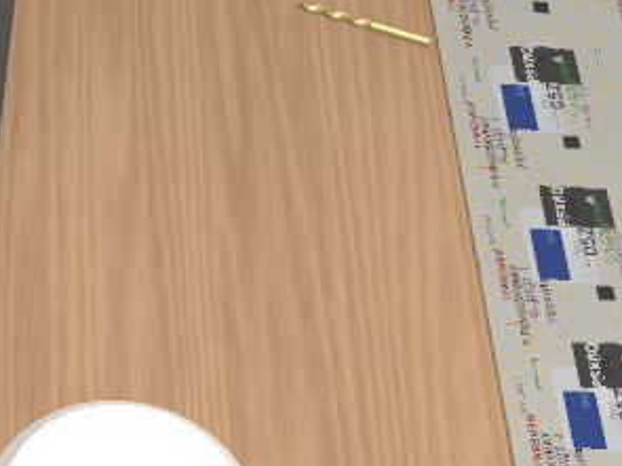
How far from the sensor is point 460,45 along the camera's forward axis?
6.083ft

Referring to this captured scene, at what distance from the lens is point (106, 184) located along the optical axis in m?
0.688

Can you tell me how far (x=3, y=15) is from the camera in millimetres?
398

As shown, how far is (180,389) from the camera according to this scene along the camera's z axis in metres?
0.642

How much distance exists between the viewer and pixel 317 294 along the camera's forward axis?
676 mm
